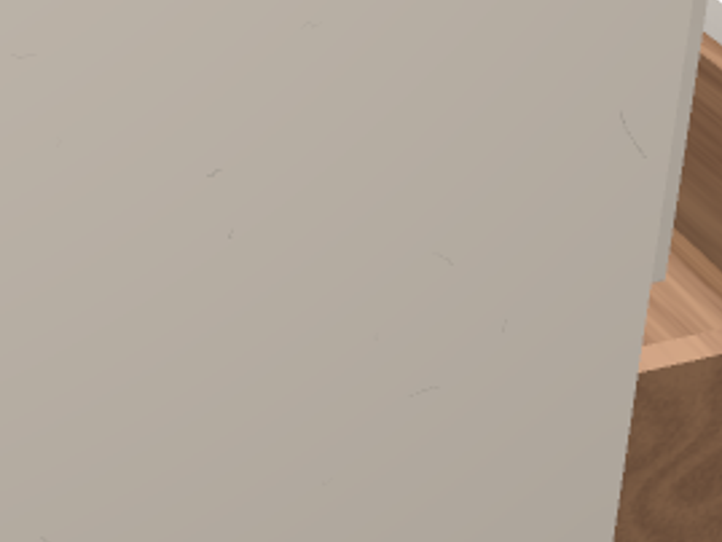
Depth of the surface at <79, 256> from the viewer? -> 13.6 inches
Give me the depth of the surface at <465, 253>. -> 15.0 inches
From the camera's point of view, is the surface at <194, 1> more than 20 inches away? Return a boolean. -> false
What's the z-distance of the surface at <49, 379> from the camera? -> 14.0 inches
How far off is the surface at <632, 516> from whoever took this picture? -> 18.1 inches
